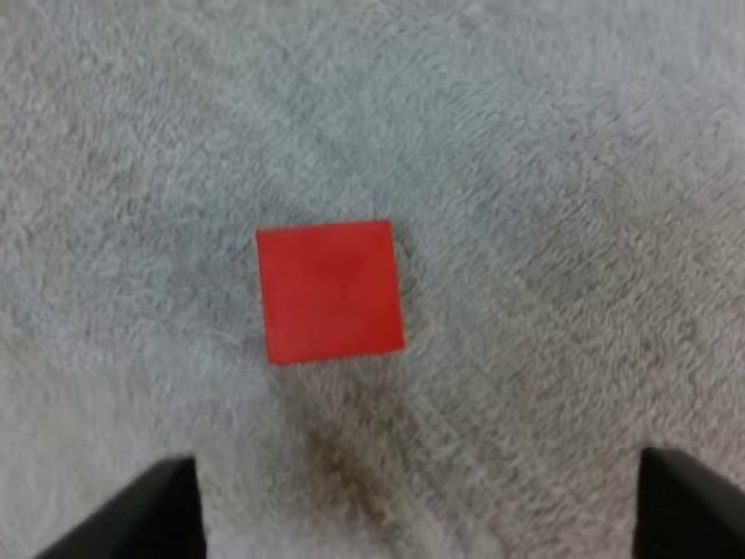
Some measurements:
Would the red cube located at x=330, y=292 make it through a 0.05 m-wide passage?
Yes.

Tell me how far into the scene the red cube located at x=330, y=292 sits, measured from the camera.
0.192 m.

